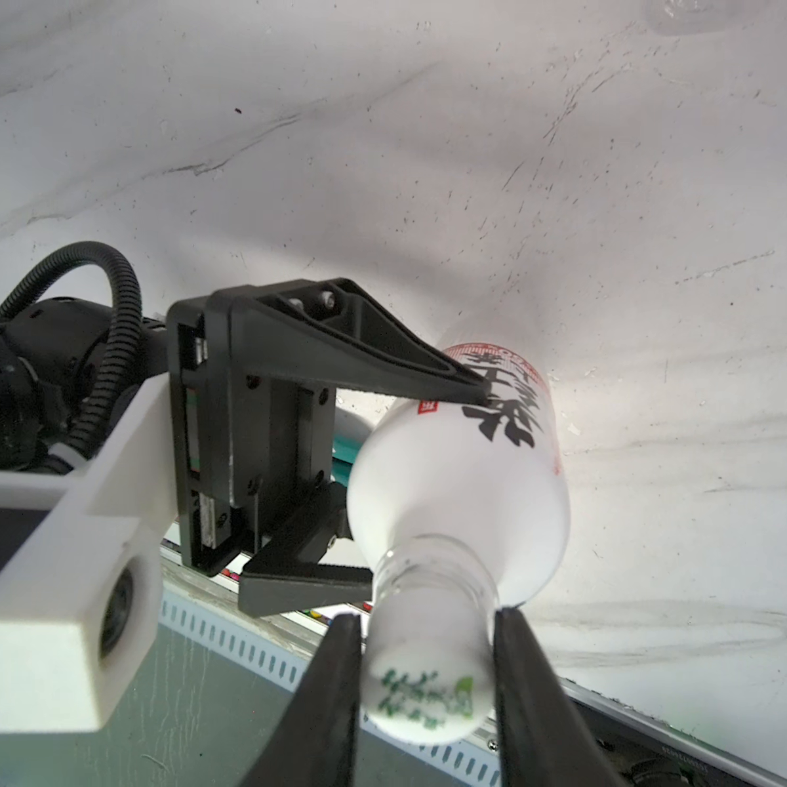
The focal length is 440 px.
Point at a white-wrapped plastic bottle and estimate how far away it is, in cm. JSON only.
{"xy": [459, 504], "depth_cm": 12.6}
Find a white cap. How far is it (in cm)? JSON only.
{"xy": [428, 681], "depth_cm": 8.4}
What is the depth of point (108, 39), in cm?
33.5
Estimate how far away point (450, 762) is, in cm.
39.4
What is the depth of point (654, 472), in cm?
30.6
